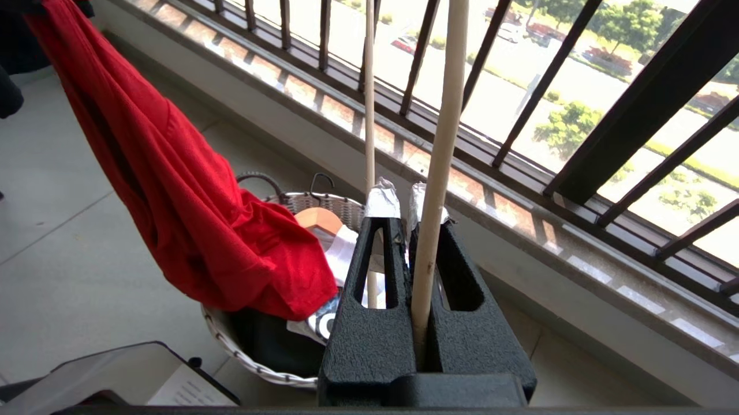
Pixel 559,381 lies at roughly 36.0 in from the camera.
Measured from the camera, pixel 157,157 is 13.7 in away.
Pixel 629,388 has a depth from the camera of 36.1 in.
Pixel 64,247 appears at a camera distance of 37.5 in.
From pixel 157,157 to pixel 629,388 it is 44.3 in.
